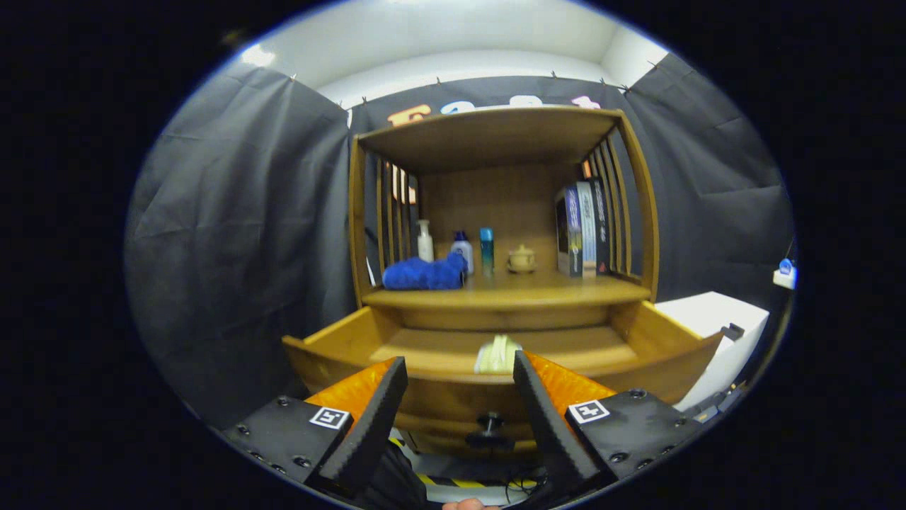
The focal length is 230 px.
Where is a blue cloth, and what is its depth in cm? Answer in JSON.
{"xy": [413, 275], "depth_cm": 46.3}
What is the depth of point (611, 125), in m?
0.30
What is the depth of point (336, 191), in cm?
112.2
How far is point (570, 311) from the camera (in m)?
0.43
